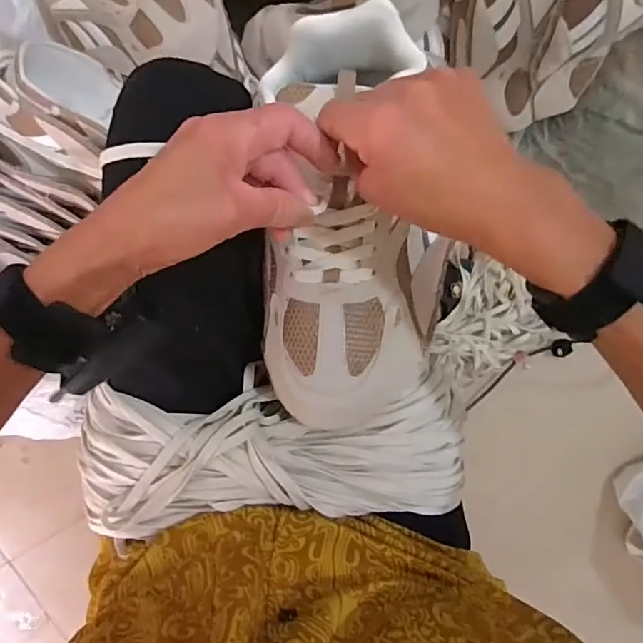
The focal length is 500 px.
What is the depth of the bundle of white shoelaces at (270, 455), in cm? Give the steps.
Endpoints: (80, 464), (460, 433)
Physical size: about 27.8 cm
Size in the image = sqrt((460 - 80)^2 + (464 - 433)^2) = 381 px
Depth = focal length * physical size / size in the image = 500 * 27.8 / 381 = 36.5 cm
